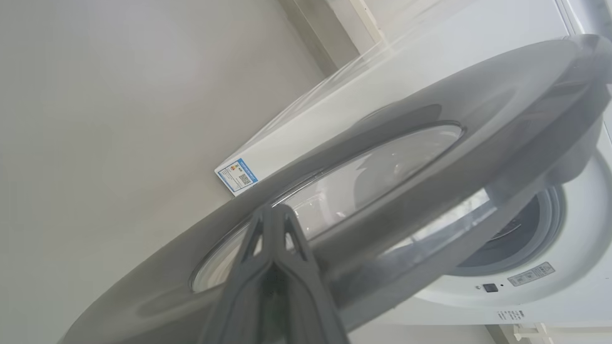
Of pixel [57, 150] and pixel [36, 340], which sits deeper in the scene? pixel [57, 150]
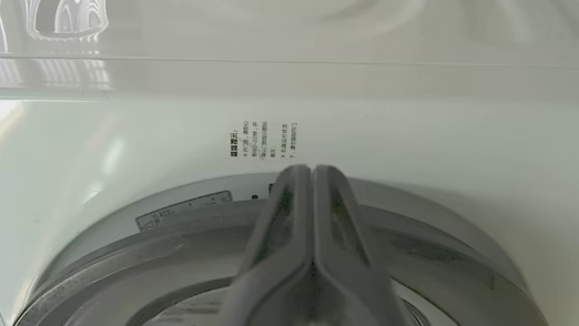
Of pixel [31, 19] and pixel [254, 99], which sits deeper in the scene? pixel [31, 19]
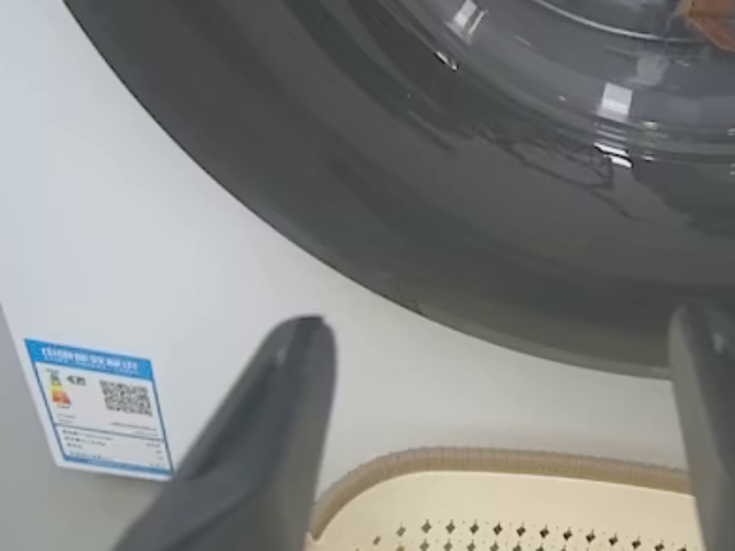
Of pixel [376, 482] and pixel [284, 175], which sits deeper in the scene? pixel [376, 482]
